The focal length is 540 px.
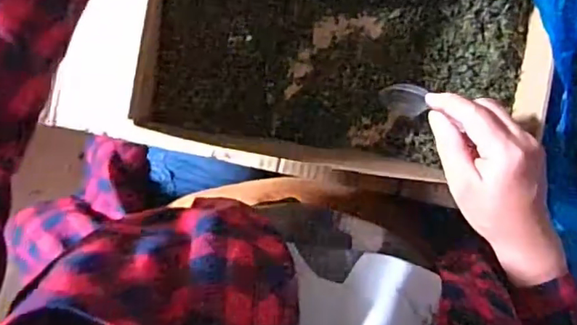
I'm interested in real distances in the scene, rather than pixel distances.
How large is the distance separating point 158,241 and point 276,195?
8.86 inches

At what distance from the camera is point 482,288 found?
36.6cm

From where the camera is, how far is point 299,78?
0.499 metres

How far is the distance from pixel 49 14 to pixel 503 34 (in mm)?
346

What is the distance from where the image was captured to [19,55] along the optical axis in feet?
1.065

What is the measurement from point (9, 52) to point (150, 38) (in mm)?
118

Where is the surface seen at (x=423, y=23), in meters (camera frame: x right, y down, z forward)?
(0.125, -0.128, 0.476)

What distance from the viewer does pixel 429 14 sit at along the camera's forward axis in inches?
18.51

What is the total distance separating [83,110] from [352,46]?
0.248 meters

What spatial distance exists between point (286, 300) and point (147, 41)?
22.9 centimetres

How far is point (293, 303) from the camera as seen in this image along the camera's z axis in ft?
0.967

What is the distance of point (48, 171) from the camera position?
1145mm

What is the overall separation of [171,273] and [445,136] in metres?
0.224

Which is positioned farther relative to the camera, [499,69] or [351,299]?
[499,69]

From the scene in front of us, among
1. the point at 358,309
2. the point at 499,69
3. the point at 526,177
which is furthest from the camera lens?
the point at 499,69

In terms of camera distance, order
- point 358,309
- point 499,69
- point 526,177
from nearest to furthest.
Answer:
point 358,309 → point 526,177 → point 499,69

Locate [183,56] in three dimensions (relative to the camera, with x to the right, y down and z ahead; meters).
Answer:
(-0.080, -0.087, 0.452)

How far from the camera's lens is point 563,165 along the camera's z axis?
0.507m

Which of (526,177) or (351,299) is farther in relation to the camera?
(526,177)

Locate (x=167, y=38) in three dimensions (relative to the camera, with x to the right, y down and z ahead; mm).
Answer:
(-91, -99, 444)

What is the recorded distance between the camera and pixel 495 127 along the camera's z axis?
37.8 cm

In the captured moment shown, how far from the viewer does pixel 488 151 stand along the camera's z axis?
1.252ft
